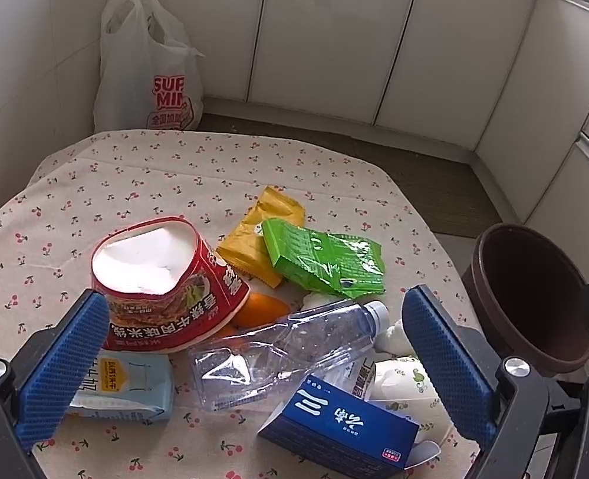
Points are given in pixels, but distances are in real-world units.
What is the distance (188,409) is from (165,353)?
52mm

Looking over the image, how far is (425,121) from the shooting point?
3.516 ft

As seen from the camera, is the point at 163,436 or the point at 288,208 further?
the point at 288,208

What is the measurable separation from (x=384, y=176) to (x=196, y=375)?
435 mm

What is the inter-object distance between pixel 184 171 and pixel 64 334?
422 millimetres

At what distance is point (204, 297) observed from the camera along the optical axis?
0.883 feet

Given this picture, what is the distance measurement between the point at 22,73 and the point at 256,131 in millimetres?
700

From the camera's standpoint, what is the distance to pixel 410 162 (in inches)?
44.36

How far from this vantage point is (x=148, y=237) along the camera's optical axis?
0.931ft

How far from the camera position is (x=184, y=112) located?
2.820ft

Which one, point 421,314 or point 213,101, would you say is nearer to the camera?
point 421,314

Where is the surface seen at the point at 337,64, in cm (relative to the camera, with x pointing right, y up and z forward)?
(13.1, 48.7, 93.4)

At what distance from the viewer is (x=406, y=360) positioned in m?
0.294

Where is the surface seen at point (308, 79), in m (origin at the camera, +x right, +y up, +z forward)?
(0.046, 0.453, 0.970)

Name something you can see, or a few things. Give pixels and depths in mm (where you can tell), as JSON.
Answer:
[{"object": "small carton", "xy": [127, 384], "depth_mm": 244}, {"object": "red noodle cup", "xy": [168, 279], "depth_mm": 243}, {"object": "blue box", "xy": [339, 433], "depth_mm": 231}, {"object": "crushed clear bottle", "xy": [280, 343]}, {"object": "white plastic bag", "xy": [144, 66], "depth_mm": 716}, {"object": "cherry-print table", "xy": [144, 179], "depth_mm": 445}]

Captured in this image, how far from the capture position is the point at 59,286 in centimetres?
30.7

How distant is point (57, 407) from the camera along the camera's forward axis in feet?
0.228

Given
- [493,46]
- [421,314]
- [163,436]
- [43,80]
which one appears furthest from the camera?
[493,46]
